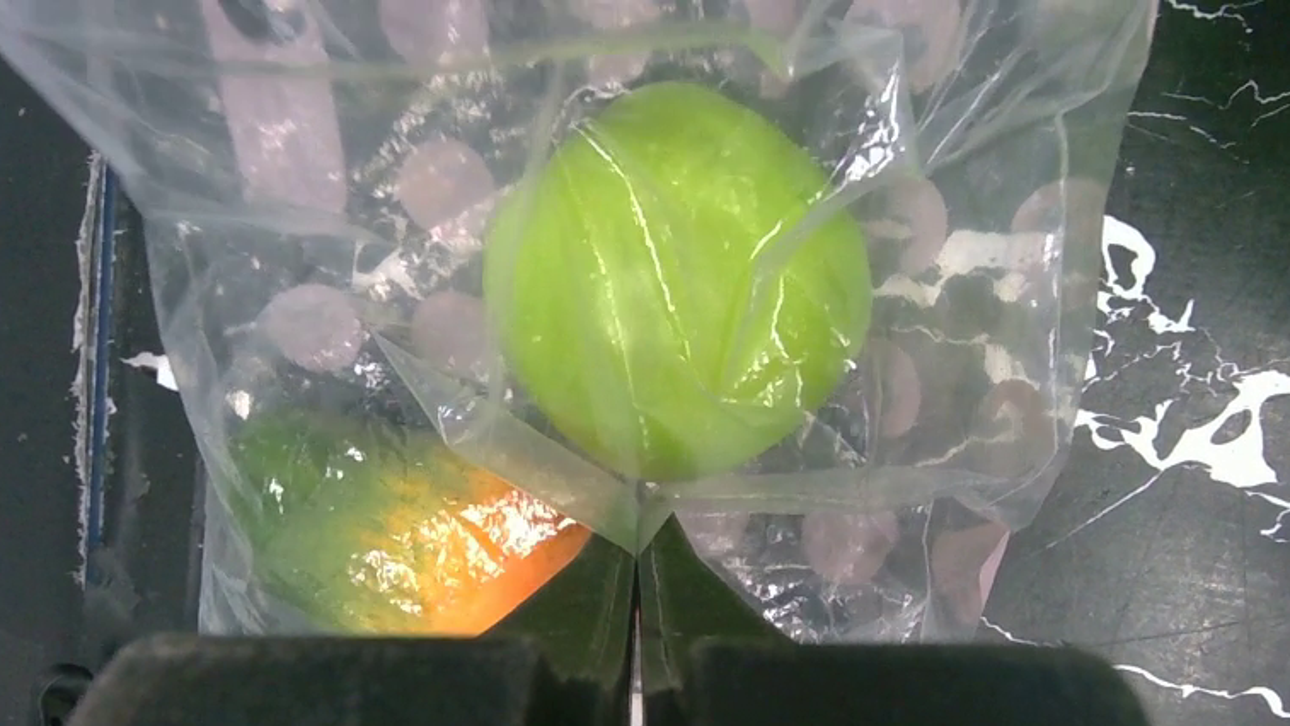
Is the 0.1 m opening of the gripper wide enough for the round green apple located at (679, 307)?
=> Yep
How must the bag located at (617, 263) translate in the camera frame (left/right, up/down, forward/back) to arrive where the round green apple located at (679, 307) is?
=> 0.012 m to the right, then 0.008 m down, then 0.002 m forward
